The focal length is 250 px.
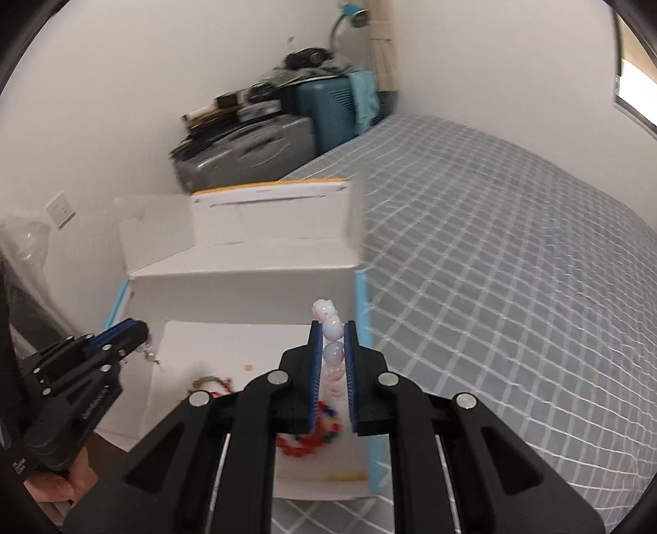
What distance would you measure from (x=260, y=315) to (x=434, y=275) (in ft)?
0.985

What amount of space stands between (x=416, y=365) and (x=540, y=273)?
369 mm

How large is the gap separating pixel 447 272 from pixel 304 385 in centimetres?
41.7

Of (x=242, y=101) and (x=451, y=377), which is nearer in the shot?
(x=451, y=377)

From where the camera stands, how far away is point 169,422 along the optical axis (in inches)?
1.90

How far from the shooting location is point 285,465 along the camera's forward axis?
0.229 m

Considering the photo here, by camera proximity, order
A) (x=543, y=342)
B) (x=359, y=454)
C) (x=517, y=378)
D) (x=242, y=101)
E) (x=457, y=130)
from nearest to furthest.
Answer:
(x=359, y=454) → (x=517, y=378) → (x=543, y=342) → (x=242, y=101) → (x=457, y=130)

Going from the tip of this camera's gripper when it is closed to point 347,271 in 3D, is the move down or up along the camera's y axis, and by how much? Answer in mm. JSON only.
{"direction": "up", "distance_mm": 32}

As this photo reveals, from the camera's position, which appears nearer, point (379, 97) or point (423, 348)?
point (423, 348)

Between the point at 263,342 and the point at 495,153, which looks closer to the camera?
the point at 263,342

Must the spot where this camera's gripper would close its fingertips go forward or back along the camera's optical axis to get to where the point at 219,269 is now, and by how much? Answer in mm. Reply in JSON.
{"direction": "forward", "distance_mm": 152}

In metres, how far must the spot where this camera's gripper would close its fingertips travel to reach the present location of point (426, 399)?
0.070

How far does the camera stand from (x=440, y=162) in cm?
74.3

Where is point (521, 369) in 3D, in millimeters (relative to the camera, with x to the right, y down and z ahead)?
(280, 154, 285)

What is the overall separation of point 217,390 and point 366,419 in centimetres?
31.1

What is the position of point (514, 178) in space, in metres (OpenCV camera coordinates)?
(0.590, -0.295, 0.649)

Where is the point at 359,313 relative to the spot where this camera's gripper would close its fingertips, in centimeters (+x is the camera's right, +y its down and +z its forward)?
(2.1, 0.8, 11.4)

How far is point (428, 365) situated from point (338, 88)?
2.963ft

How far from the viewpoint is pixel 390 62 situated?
2.568ft

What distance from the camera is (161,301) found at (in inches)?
12.73

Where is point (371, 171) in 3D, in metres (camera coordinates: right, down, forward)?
(0.103, -0.284, 0.704)

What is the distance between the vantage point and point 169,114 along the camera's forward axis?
0.581 m

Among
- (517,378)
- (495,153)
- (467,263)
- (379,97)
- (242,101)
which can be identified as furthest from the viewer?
(379,97)

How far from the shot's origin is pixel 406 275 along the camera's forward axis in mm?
431

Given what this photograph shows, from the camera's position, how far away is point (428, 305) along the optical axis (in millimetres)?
383

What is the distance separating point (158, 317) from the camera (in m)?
0.345

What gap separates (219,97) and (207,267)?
2.230ft
